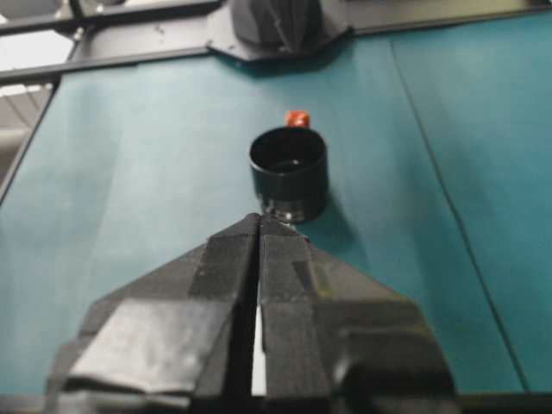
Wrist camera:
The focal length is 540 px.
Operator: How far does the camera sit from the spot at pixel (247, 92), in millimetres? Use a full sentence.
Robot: The spot at pixel (247, 92) is at a depth of 709 mm.
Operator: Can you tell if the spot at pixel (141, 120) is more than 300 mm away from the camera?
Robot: yep
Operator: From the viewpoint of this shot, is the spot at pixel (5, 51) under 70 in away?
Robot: yep
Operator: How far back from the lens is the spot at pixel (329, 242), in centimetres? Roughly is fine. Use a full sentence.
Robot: The spot at pixel (329, 242) sits 49 cm from the camera.
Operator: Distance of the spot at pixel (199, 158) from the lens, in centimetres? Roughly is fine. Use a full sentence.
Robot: In this image, the depth of the spot at pixel (199, 158) is roughly 61 cm.
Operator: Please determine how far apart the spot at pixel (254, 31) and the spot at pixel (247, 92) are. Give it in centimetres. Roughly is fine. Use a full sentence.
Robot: The segment joining the spot at pixel (254, 31) and the spot at pixel (247, 92) has a length of 11 cm.
